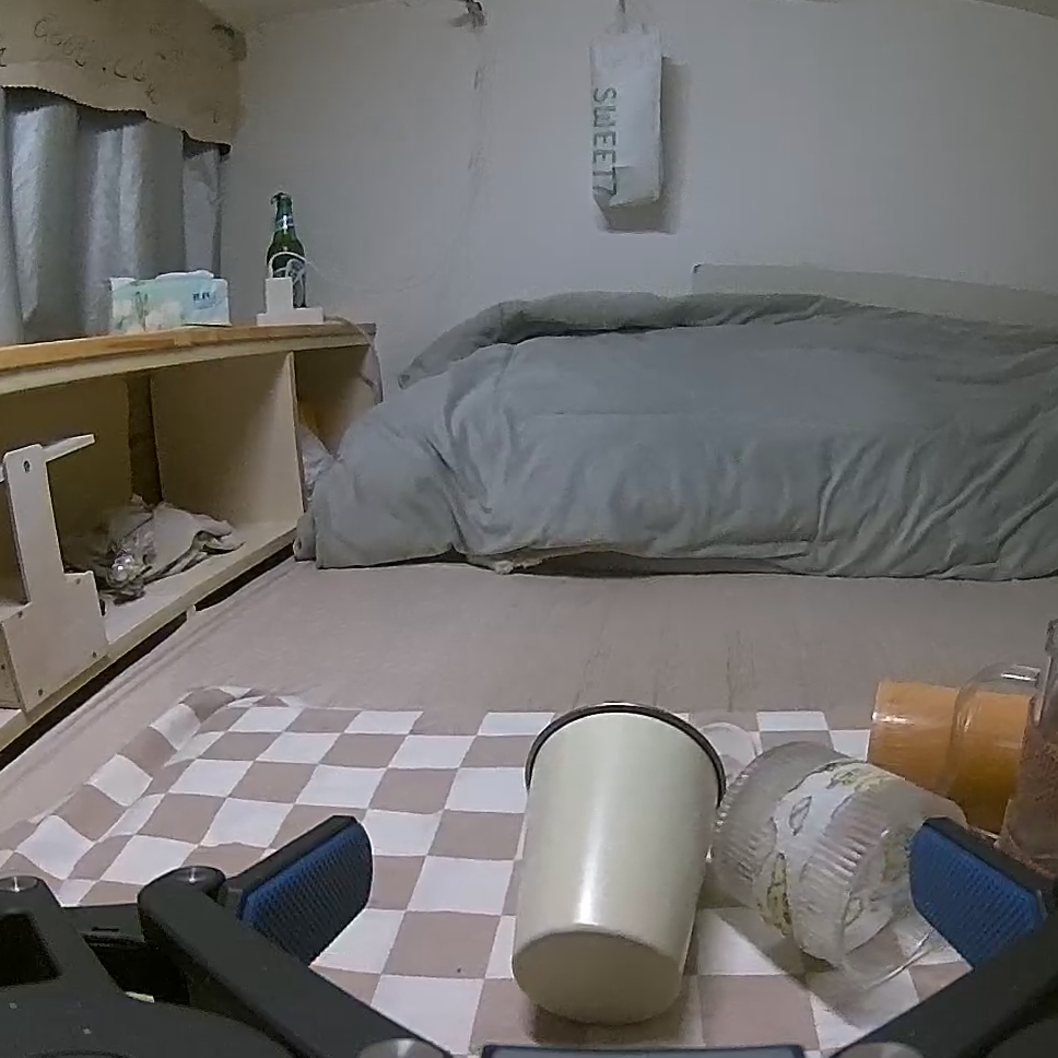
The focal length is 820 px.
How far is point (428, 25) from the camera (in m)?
1.111
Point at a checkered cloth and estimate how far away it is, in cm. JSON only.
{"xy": [281, 766], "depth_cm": 41.0}
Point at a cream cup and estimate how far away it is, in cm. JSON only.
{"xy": [609, 865], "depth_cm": 25.9}
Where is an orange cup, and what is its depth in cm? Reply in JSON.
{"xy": [943, 744], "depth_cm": 31.5}
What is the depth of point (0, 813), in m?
0.403
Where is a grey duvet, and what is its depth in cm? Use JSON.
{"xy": [861, 427], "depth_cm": 102.3}
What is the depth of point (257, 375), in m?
1.003
